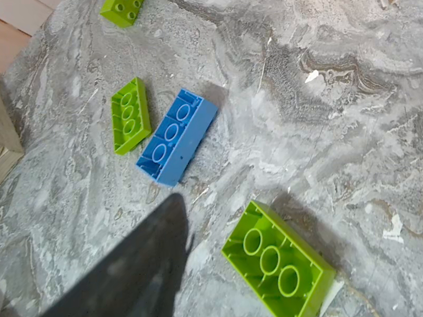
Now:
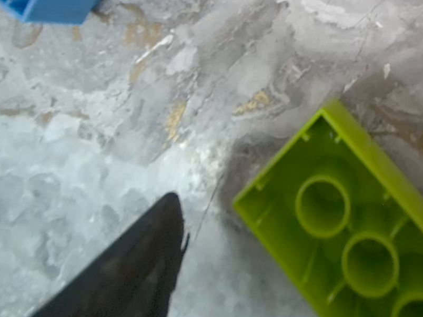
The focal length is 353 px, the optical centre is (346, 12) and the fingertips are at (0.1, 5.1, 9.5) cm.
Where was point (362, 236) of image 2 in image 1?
[267, 248]
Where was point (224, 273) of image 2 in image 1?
[215, 307]
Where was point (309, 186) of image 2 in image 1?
[248, 234]
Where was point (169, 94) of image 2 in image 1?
[203, 216]
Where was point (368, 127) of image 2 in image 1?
[280, 217]
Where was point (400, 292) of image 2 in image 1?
[281, 268]
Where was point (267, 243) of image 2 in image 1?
[232, 264]
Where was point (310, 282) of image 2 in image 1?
[248, 275]
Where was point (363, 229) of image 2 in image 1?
[268, 246]
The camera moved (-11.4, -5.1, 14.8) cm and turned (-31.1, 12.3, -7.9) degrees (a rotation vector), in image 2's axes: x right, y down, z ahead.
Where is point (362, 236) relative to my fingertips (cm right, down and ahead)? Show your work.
In image 1: (267, 248)
Lens distortion: small, but non-square pixels can throw off triangulation
Depth by eye ≈ 8.3 cm
Right of the camera ≈ 0.4 cm
Down from the camera ≈ 4.9 cm
Offset = (right, down, depth) - fingertips = (0.4, 4.9, 8.3) - (0.1, 5.1, 9.5) = (0.3, -0.2, -1.2) cm
Is that point where the fingertips would close? yes
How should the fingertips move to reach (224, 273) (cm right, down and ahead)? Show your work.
In image 1: (215, 307)
Lens distortion: small
Without the rotation = (215, 307) rotated by (31.1, -12.3, 7.9) degrees = (139, 59)
Shift in y = 59 - 273 = -214 px
Pixels from centre = 59 - 12 = 47 px
Depth = (focal length · move down - pixels from centre · move ahead) / shift = (353 · (-5.1) - 47 · 14.8) / (-214) = (-1800.3 - 695.6) / (-214) = -2495.9 / (-214) = 11.7 cm
Right of the camera ≈ -4.0 cm
Down from the camera ≈ 8.1 cm
Offset = (right, down, depth) - fingertips = (-4.0, 8.1, 11.7) - (0.1, 5.1, 9.5) = (-4.1, 3.0, 2.2) cm
Is that point where the fingertips would close? no
